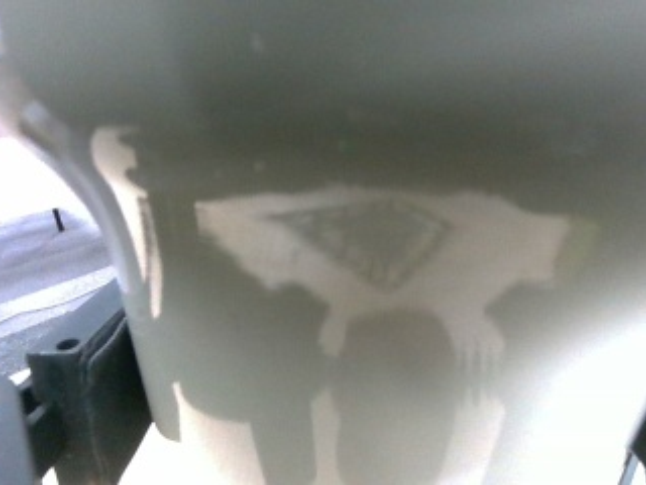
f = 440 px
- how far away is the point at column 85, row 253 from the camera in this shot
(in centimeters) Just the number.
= 186
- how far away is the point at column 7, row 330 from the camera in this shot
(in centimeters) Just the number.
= 142
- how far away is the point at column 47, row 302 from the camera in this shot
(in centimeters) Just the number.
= 156
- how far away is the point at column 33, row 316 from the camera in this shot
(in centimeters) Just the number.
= 149
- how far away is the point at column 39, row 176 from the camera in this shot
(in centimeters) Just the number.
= 134
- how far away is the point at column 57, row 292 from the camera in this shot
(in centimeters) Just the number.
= 161
